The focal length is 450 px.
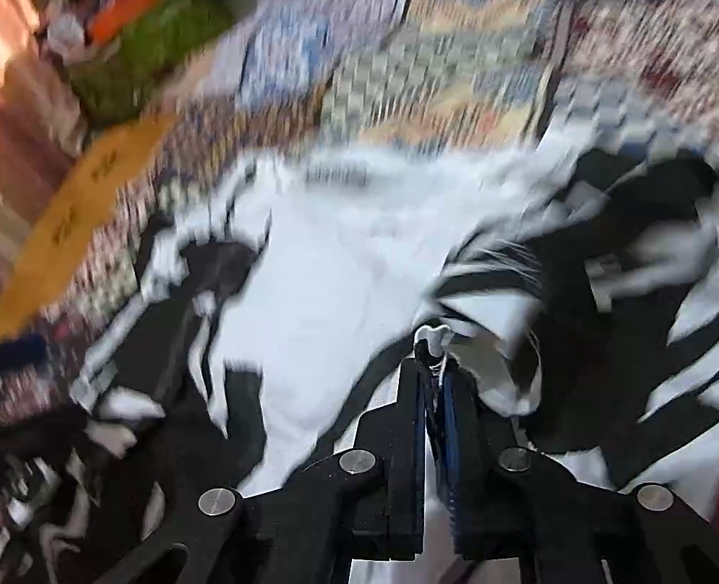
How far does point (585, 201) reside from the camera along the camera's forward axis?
16.1cm

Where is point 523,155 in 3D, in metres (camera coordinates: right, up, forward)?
(0.078, 0.066, 0.198)

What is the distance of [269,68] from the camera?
1.663 ft

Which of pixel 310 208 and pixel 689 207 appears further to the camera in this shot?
pixel 310 208

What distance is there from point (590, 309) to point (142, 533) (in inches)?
8.63

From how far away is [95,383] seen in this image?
0.261 metres

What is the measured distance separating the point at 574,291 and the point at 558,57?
0.956 feet

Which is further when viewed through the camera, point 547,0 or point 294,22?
point 294,22

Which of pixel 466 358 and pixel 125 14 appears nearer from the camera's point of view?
pixel 466 358

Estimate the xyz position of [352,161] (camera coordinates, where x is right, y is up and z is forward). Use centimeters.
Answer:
(-0.5, 7.4, 24.8)

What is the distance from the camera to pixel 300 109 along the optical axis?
449 mm

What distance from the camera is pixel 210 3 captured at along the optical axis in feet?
4.366

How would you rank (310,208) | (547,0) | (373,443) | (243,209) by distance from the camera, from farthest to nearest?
(547,0) > (243,209) > (310,208) > (373,443)

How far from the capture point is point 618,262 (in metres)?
0.148

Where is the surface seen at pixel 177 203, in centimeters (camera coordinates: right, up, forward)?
(-21.5, 9.9, 48.5)

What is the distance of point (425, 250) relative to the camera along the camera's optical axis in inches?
7.37

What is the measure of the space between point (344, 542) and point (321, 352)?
11.4 centimetres

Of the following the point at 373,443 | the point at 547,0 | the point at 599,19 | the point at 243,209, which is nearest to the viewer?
the point at 373,443

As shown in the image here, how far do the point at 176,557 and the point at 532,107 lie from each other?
26.1 cm

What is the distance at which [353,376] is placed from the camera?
166mm

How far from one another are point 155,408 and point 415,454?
7.01 inches

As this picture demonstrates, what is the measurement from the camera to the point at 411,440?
0.308 feet

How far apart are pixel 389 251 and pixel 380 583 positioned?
135 millimetres
